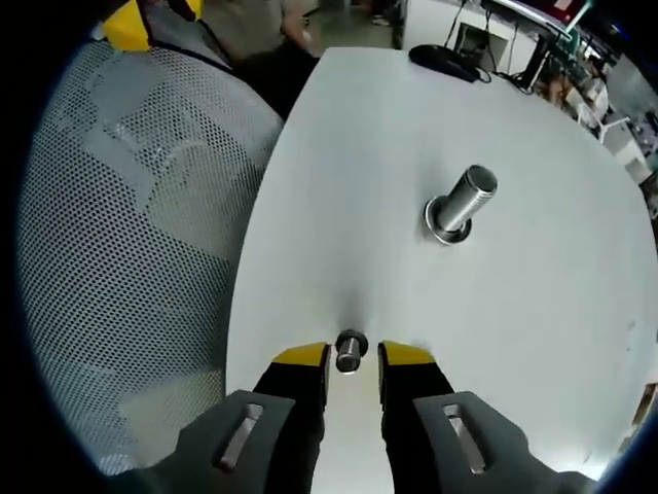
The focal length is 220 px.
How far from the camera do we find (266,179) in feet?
0.572

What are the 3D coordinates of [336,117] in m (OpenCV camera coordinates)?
(-0.007, -0.130, 0.192)

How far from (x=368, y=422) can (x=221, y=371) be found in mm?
136

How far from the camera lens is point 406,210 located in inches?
6.17

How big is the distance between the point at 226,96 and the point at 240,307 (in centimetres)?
18.9

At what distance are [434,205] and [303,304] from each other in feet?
0.369

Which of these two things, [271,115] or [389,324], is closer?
[389,324]

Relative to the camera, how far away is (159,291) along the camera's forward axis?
0.114 metres

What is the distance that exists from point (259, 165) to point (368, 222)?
12.5cm

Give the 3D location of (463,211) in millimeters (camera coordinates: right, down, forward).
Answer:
(68, -20, 109)

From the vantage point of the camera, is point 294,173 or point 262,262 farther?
point 294,173

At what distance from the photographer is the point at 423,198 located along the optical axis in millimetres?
159

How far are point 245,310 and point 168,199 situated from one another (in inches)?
4.09

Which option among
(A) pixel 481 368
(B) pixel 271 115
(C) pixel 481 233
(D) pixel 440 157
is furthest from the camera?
(B) pixel 271 115

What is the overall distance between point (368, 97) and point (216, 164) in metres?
0.174

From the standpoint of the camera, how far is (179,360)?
11.9cm

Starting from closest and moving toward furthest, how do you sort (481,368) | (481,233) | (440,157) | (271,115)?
(481,368) < (481,233) < (440,157) < (271,115)

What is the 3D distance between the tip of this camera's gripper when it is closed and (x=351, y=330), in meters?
0.009

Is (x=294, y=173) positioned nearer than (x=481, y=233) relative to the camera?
No

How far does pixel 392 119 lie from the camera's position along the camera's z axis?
0.187m

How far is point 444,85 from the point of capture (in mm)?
207

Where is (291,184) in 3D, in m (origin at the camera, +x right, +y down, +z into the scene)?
(-0.043, -0.051, 0.171)

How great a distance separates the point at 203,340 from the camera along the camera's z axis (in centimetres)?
14.2

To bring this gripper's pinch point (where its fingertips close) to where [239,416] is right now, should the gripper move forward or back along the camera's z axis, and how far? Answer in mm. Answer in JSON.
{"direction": "back", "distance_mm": 83}

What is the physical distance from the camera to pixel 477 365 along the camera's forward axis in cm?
11.9

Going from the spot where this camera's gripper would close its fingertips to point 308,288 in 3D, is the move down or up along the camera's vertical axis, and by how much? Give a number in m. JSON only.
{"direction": "up", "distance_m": 0.027}

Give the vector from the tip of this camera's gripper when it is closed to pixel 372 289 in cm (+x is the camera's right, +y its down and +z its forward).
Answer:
(0.8, -2.7, 1.4)
